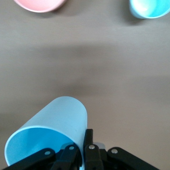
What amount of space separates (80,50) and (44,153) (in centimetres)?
27.4

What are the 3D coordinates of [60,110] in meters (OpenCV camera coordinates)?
(-0.027, 0.028, 0.151)

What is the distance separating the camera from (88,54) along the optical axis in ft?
1.12

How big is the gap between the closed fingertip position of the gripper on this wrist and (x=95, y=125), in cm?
24.9

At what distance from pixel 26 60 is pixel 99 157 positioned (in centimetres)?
34.7

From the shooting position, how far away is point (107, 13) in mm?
306

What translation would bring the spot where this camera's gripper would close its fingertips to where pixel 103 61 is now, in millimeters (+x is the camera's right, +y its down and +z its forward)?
(46, -120, 177)

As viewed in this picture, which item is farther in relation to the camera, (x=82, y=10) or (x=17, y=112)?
(x=17, y=112)

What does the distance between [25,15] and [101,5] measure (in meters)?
0.18

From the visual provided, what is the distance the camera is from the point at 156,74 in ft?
1.07

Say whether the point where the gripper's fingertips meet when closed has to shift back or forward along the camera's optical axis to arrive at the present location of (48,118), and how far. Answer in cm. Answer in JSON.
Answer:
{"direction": "back", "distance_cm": 2.9}

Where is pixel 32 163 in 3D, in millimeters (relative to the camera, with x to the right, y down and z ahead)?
(-37, 55, 98)

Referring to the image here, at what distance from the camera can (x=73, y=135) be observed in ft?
0.41

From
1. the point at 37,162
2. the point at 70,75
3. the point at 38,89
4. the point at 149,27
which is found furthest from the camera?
the point at 38,89

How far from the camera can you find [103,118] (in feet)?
1.28

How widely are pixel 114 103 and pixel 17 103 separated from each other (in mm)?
289

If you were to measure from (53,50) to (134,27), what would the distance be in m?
0.20

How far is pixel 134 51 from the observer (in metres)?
0.32

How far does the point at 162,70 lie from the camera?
0.32 meters

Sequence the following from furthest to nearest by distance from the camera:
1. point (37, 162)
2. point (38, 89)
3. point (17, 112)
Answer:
point (17, 112) > point (38, 89) > point (37, 162)

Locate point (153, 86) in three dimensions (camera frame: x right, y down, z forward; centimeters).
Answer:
(17.4, 0.4, 33.7)

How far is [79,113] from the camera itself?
0.17 m

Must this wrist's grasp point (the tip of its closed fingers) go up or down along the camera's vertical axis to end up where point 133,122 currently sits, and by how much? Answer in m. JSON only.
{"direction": "down", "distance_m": 0.045}

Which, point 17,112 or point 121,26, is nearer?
point 121,26

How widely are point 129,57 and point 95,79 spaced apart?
0.336 feet

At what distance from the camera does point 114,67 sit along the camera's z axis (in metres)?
0.34

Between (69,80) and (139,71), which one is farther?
(69,80)
